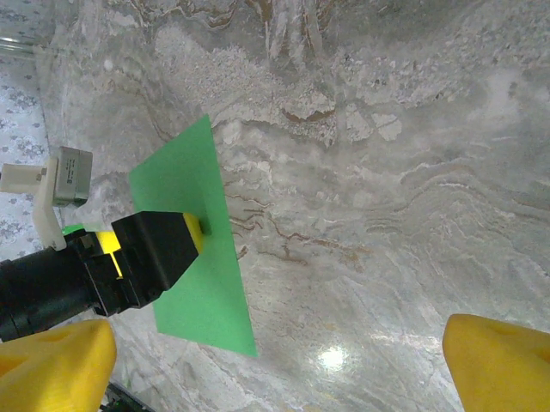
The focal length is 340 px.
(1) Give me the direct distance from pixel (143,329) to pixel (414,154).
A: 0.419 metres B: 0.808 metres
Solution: A: 0.419 metres
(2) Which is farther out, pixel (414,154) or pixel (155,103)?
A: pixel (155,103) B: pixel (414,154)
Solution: A: pixel (155,103)
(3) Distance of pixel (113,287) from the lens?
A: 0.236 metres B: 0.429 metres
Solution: A: 0.236 metres
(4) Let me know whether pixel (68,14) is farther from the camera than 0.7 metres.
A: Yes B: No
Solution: B: No
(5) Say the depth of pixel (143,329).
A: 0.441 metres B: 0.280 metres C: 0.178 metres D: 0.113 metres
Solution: A: 0.441 metres
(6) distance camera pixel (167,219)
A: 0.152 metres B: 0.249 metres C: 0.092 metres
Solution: B: 0.249 metres
